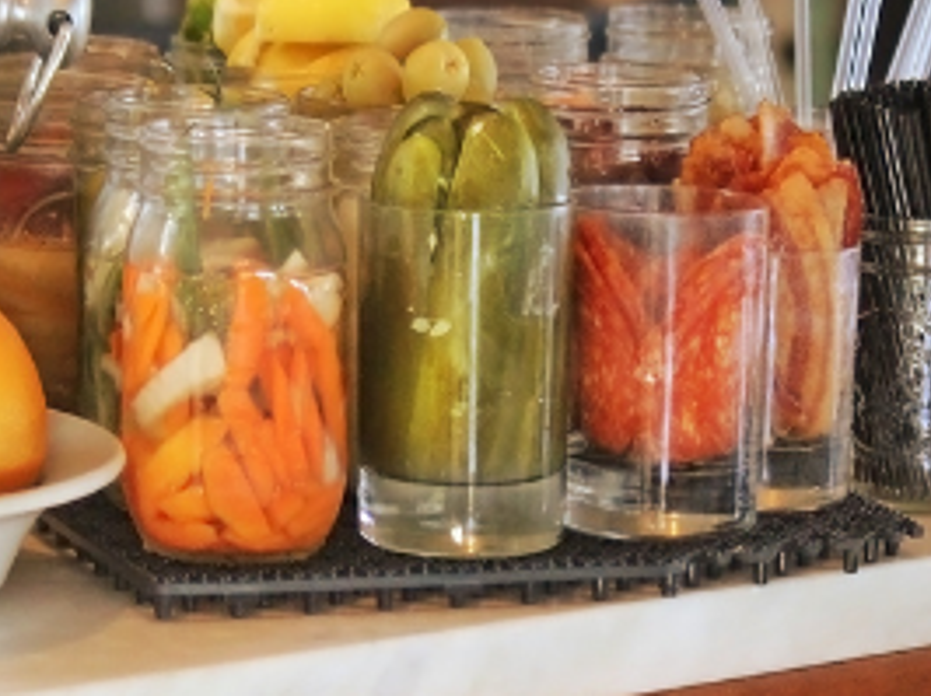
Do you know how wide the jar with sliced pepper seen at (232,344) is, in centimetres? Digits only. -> 9
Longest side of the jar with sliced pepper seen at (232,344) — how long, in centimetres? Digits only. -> 17
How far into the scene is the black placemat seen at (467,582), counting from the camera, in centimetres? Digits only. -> 154
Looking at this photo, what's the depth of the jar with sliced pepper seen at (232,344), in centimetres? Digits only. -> 151
